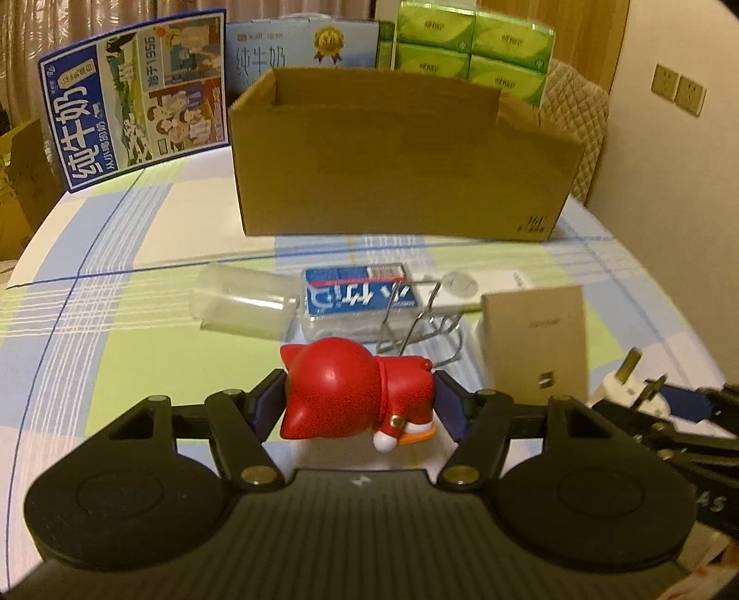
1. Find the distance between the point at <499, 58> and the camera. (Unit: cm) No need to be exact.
43 cm
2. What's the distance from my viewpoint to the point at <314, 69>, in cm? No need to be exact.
38 cm
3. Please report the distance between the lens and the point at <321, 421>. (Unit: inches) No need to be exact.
5 in
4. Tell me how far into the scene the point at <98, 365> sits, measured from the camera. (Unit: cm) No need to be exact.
20 cm
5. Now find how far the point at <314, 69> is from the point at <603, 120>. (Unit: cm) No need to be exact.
78 cm
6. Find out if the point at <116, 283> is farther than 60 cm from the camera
no
